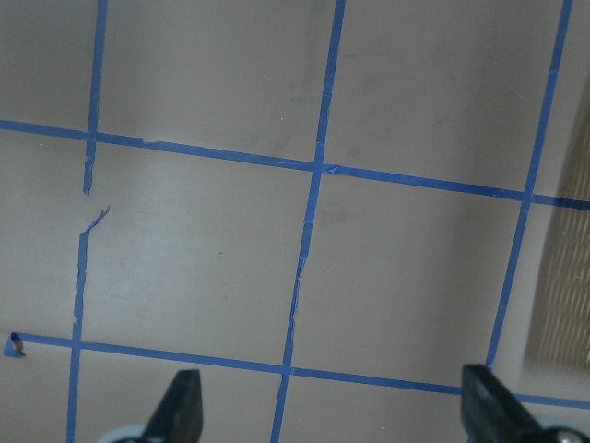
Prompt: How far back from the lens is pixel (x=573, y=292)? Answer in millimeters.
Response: ~497mm

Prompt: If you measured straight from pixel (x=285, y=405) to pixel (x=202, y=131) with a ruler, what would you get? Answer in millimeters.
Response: ~333mm

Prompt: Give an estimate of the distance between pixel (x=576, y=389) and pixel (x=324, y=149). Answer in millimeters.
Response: ~421mm

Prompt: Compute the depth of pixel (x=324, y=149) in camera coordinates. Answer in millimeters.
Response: ~467mm

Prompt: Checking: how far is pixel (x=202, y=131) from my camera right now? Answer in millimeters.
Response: ~462mm

